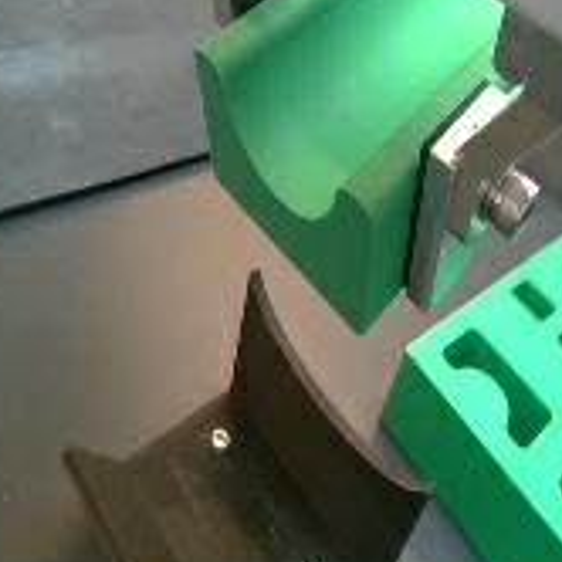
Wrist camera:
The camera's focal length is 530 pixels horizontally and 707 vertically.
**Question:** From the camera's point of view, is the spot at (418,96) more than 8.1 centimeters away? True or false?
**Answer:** true

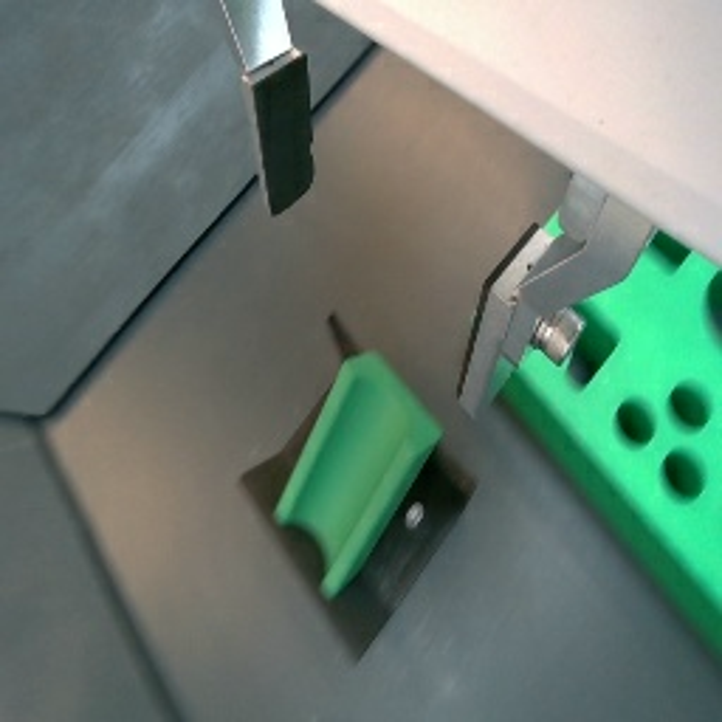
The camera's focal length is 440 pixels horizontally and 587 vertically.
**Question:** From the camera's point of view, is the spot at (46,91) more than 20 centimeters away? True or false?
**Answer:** true

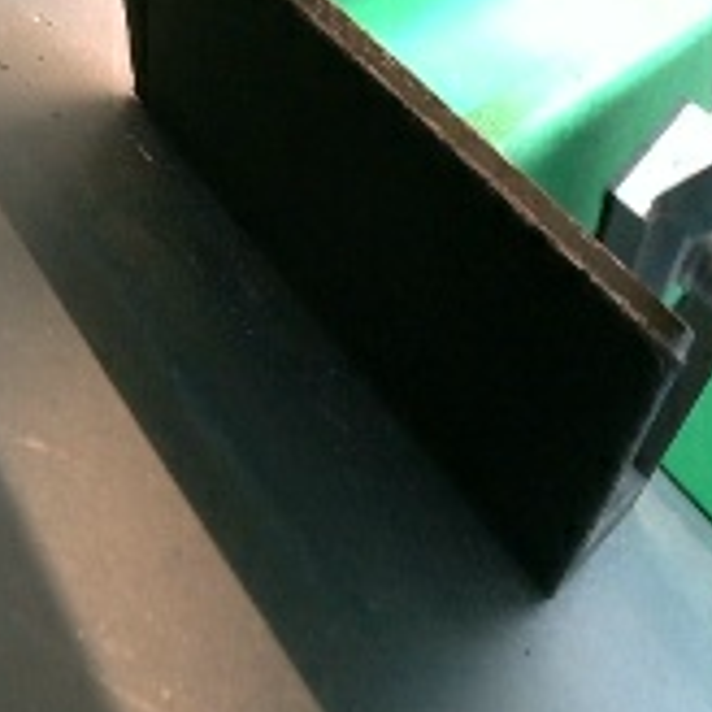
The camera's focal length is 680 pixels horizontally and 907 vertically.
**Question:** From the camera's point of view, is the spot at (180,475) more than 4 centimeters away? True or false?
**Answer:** true

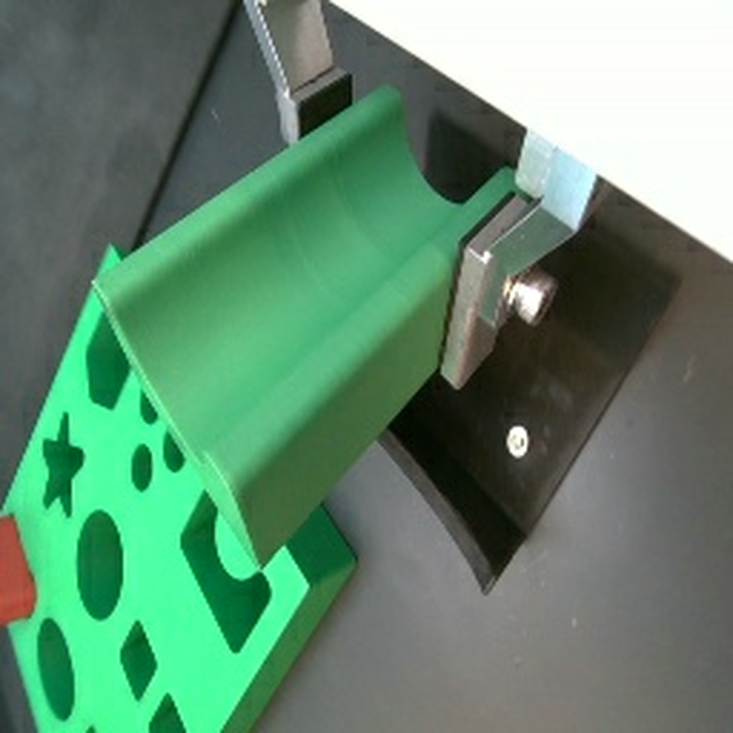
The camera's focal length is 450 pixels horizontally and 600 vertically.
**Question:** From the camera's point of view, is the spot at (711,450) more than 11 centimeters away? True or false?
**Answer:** true

